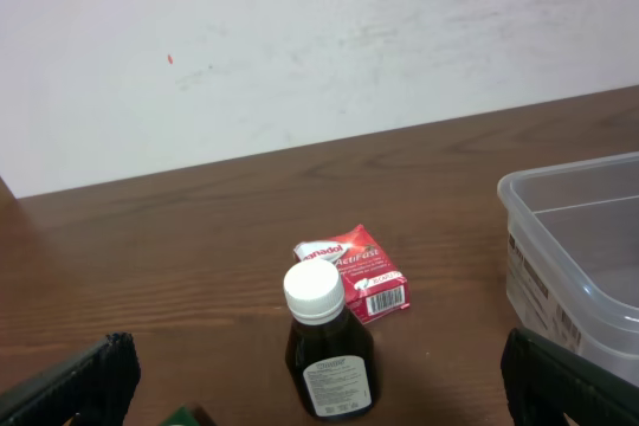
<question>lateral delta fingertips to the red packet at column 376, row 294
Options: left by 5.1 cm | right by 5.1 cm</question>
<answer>right by 5.1 cm</answer>
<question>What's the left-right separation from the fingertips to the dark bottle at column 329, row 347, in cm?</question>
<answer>right by 1.1 cm</answer>
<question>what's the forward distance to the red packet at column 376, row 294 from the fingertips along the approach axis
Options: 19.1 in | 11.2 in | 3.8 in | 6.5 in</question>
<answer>6.5 in</answer>
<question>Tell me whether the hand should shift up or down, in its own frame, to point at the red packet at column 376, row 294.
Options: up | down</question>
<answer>down</answer>
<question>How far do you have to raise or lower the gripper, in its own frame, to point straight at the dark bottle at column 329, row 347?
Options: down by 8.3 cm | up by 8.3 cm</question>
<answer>down by 8.3 cm</answer>
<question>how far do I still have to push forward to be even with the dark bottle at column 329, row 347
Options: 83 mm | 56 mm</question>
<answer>83 mm</answer>
